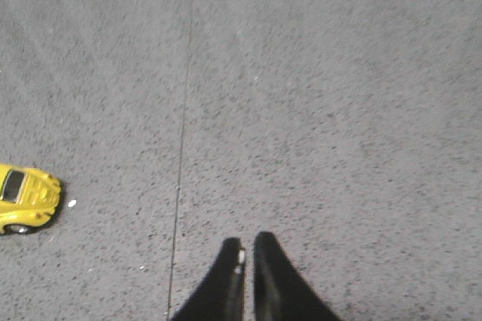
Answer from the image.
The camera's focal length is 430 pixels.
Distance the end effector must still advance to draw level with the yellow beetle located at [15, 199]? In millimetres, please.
169 millimetres or so.
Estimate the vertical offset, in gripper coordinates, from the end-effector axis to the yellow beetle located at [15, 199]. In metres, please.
The TCP, moving up or down in the gripper's frame to center on the yellow beetle located at [15, 199], needs to go 0.066 metres down.
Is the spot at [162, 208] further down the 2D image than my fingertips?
No.
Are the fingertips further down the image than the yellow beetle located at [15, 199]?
Yes.
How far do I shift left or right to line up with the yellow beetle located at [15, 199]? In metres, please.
Roughly 0.163 metres to the left for the yellow beetle located at [15, 199].
